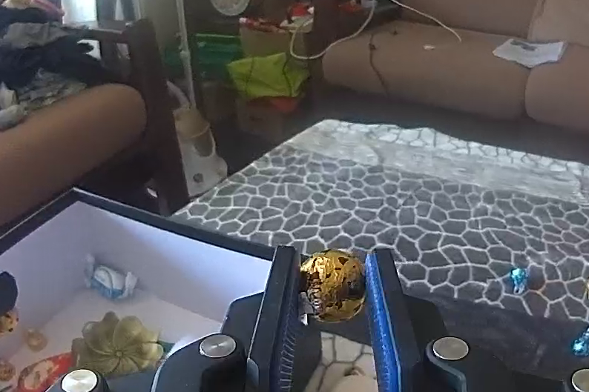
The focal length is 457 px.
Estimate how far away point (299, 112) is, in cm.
162.2
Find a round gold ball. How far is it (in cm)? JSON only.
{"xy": [333, 284], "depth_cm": 11.7}
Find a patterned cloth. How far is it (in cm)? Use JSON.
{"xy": [416, 198], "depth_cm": 61.5}
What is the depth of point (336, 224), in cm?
56.9
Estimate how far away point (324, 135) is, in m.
0.804
